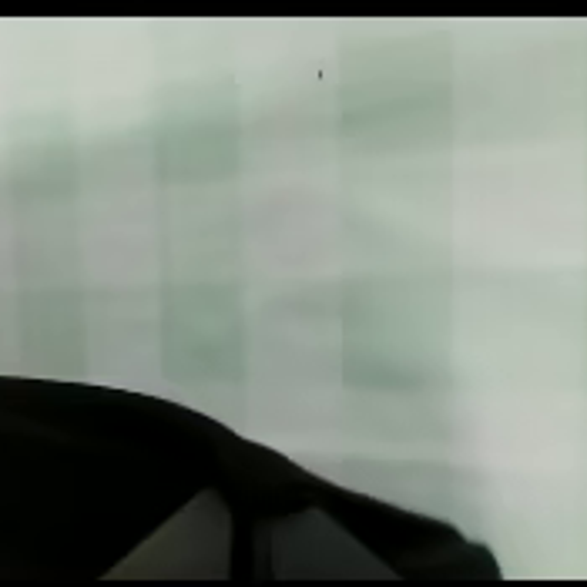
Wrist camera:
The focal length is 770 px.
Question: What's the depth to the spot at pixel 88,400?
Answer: 33.4 centimetres

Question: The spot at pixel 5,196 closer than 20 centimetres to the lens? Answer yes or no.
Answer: No

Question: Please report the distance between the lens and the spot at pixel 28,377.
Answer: 35.3 centimetres

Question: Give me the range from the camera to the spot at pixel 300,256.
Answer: 29.1 centimetres

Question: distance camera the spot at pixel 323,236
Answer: 28.7 centimetres

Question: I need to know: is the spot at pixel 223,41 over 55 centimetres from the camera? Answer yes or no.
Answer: No

